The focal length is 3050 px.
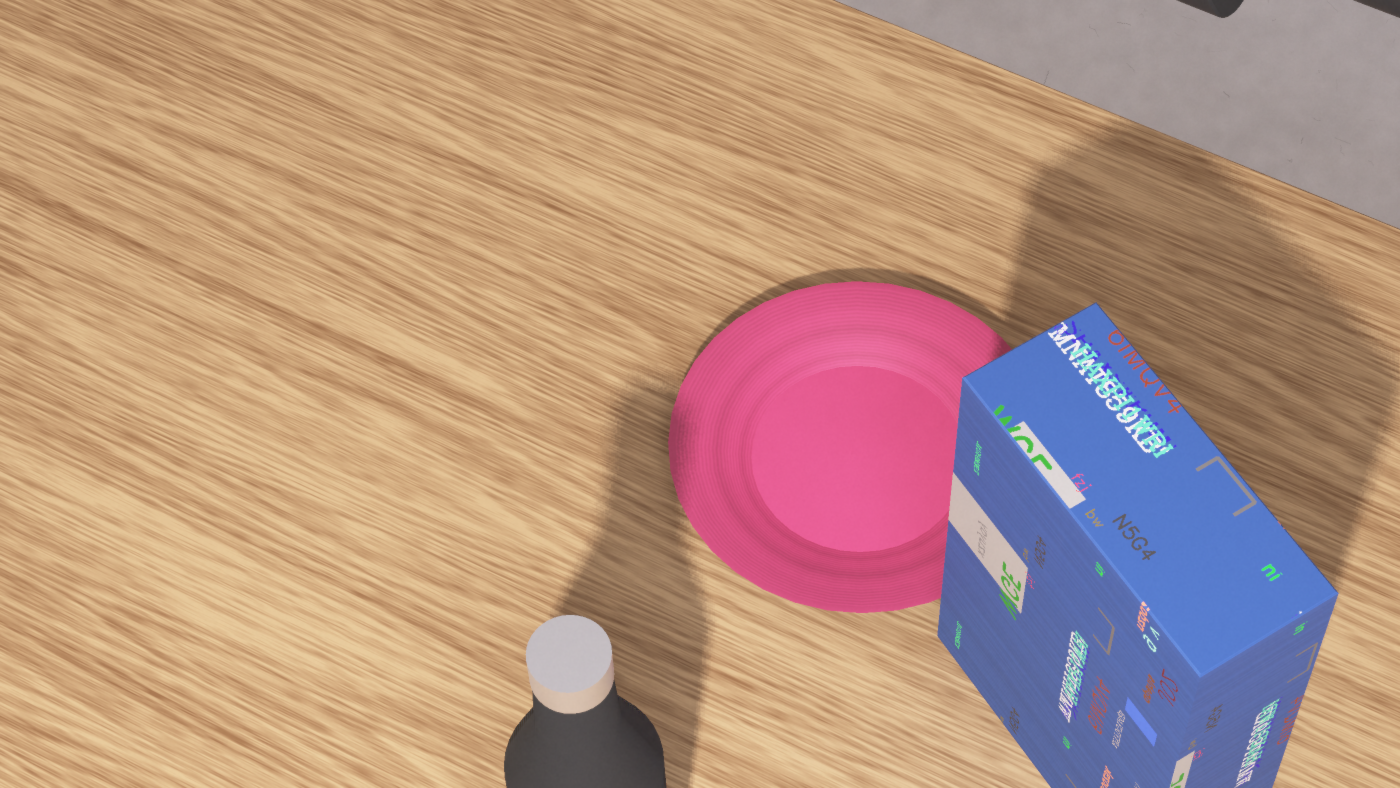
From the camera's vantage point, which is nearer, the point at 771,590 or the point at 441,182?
the point at 771,590

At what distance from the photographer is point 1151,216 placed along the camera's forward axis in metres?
1.425

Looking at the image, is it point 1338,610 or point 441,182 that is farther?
point 441,182

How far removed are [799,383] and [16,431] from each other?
0.355 metres

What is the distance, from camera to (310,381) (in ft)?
4.558

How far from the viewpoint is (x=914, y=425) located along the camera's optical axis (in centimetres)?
136.5

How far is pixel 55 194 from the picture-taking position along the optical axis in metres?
1.446

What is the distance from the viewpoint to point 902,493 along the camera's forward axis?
134.7 centimetres

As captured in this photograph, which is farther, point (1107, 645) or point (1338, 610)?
point (1338, 610)

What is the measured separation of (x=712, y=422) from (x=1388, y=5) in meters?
0.360

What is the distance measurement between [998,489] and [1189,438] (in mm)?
80

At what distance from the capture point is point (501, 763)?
129.0 cm

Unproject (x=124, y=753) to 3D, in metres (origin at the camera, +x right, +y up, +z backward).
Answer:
(-0.245, -0.153, -1.296)

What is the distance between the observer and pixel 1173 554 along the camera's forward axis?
108.9 cm

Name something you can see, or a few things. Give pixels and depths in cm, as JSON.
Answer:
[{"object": "box", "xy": [1120, 575], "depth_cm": 108.6}]

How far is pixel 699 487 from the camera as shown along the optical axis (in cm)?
133.9

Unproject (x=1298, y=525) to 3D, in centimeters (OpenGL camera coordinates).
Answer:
(26.3, -5.8, -133.9)

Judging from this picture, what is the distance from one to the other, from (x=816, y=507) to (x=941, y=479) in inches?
2.25
